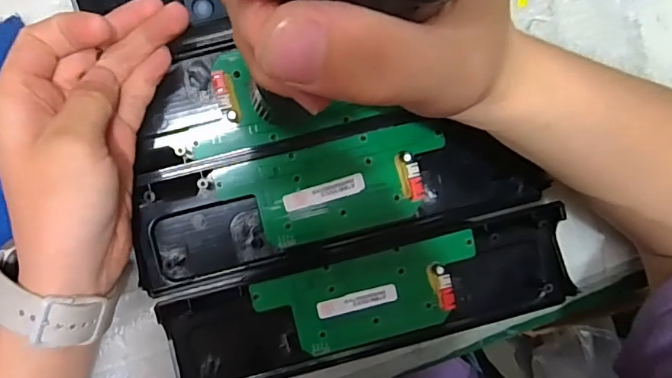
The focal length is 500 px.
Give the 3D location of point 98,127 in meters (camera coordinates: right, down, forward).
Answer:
(-0.103, -0.027, 0.210)

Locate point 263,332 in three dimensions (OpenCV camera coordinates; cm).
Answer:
(-4.5, 9.0, 30.1)

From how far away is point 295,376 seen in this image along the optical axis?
308 mm

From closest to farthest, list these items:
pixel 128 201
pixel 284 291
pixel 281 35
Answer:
1. pixel 281 35
2. pixel 128 201
3. pixel 284 291

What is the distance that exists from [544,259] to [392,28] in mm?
264

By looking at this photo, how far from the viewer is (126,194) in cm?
24.0

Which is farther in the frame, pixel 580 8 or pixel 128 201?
pixel 580 8

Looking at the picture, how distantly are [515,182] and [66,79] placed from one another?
0.862 ft

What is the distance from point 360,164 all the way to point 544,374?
975mm

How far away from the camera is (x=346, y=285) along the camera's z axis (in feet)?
0.982

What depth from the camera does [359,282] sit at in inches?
11.85

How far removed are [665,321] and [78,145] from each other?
11.96 inches

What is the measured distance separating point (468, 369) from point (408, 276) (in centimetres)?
20.4

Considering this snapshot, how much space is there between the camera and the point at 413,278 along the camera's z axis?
0.307 m

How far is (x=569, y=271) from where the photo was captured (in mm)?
328

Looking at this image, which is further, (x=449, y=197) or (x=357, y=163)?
(x=449, y=197)

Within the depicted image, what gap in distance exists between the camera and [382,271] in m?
0.304

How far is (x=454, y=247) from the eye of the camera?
31.2 centimetres

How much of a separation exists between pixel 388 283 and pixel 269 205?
0.283 feet

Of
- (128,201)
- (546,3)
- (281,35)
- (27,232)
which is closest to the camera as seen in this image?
(281,35)

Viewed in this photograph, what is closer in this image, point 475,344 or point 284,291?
point 284,291

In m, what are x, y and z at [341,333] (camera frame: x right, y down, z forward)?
(0.003, 0.088, 0.298)

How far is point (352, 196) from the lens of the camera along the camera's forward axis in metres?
0.300
